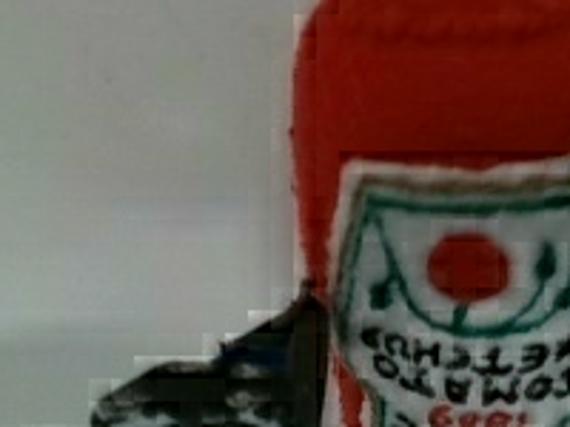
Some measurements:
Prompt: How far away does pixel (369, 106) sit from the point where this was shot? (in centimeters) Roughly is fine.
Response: Approx. 14 cm

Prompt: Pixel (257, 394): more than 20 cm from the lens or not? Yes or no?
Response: No

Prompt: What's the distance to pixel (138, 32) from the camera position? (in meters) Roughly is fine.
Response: Approx. 0.18 m

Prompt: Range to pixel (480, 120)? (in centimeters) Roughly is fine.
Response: Approx. 14 cm

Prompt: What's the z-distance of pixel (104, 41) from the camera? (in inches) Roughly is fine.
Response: Approx. 7 in

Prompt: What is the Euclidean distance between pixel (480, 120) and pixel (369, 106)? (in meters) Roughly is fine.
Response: Approx. 0.02 m

